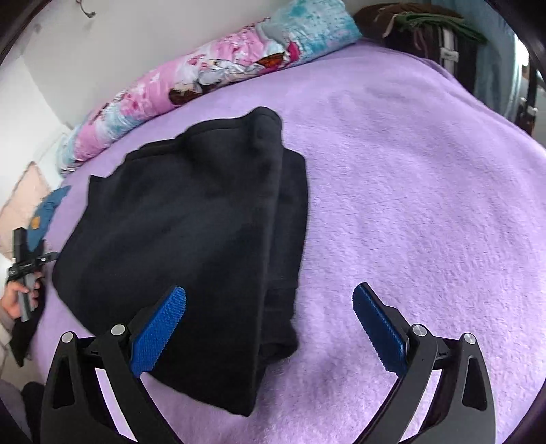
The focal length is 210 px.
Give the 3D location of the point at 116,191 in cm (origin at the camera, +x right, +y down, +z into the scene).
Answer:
(-28.8, -7.2, 32.0)

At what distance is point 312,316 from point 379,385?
3.15 inches

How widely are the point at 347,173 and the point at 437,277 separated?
5.73 inches

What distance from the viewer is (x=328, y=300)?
15.6 cm

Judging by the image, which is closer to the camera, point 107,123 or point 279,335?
point 279,335

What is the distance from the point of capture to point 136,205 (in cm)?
28.2

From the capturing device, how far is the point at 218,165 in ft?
0.780

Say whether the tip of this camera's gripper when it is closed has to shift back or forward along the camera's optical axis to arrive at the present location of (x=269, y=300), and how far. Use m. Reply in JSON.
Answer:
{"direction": "forward", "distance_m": 0.027}

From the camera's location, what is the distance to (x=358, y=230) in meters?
0.178

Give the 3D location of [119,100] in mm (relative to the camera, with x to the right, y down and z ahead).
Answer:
(-689, -592, 651)

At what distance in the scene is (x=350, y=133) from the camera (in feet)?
0.841

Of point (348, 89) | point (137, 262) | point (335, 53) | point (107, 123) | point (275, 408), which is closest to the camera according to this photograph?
point (275, 408)

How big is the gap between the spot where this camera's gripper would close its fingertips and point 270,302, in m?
0.033

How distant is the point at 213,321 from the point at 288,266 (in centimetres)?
7.6

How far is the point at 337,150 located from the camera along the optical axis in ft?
0.812

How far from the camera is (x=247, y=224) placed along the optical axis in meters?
0.178

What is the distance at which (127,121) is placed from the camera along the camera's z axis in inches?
27.81

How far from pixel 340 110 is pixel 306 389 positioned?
1.221ft

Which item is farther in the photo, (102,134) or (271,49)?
(102,134)

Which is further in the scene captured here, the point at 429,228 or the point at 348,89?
the point at 348,89

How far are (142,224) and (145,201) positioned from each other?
0.181 feet

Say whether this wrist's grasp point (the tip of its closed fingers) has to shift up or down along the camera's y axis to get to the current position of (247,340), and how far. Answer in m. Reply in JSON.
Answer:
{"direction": "down", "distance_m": 0.043}

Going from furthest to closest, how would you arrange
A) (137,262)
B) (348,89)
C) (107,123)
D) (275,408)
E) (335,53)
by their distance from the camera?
(107,123) → (335,53) → (348,89) → (137,262) → (275,408)

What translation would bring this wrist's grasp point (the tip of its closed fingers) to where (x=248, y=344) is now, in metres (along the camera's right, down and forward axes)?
(-0.015, 0.045, 0.006)

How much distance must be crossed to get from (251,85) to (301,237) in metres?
0.566

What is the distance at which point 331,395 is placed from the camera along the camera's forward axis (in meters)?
0.116

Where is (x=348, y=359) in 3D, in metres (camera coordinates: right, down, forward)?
(0.058, 0.095, 0.126)
